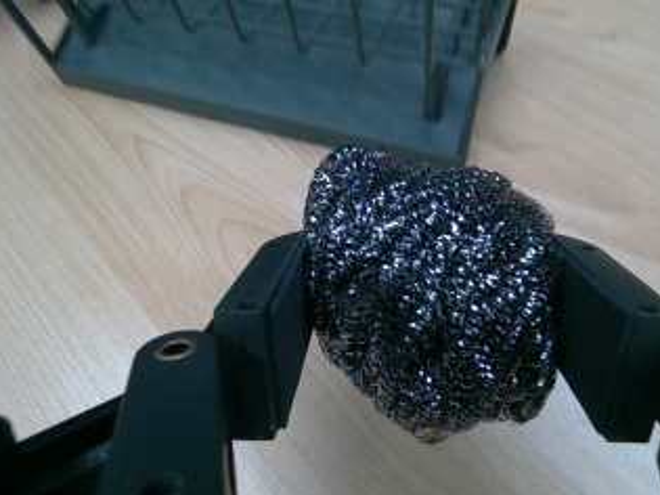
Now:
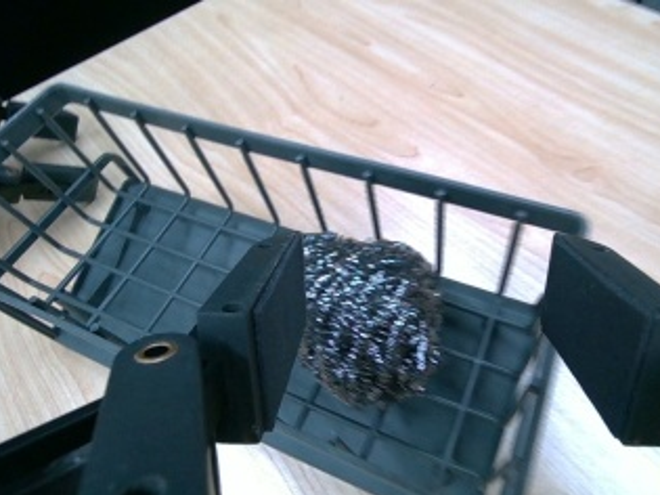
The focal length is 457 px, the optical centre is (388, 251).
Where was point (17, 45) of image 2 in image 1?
out of view
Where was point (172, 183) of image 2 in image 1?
out of view
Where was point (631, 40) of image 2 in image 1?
out of view
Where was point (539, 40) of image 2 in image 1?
out of view
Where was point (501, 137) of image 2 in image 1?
out of view
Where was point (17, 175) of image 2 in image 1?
out of view
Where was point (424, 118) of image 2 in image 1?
out of view
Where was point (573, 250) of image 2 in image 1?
on the gripper
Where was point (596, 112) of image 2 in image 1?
out of view
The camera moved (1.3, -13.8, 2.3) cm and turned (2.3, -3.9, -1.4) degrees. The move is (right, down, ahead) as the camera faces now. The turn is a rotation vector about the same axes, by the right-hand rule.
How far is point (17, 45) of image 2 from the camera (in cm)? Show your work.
Same point in image 1: out of view, so can't triangulate
Depth by eye ≈ 47.6 cm
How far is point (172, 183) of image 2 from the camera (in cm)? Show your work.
Same point in image 1: out of view, so can't triangulate
Depth by eye ≈ 30.5 cm
